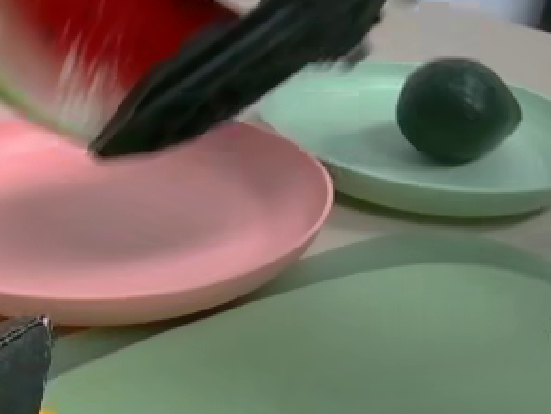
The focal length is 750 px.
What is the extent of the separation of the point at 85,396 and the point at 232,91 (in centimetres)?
10.6

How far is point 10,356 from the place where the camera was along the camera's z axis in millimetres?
84

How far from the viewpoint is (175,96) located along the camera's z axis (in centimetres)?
22.3

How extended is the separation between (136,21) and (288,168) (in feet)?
0.47

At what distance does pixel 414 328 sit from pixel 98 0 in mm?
159

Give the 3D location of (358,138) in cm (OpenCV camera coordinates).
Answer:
(4.7, -3.9, 43.7)

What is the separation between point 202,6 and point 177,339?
112 millimetres

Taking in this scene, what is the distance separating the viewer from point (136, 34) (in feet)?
0.76

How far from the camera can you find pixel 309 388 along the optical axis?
24.3 centimetres

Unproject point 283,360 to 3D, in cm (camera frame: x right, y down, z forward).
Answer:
(0.3, 5.4, 25.5)

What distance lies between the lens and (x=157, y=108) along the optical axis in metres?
0.22

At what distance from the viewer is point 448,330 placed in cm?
28.0

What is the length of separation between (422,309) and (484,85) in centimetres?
16.1

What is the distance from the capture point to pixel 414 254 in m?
0.33

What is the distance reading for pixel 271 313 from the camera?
0.912 ft

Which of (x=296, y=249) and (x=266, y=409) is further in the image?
(x=296, y=249)

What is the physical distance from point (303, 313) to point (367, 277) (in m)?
0.04

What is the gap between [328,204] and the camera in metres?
0.31

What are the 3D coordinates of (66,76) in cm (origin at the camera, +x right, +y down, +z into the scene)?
(-6.4, -4.0, 22.9)
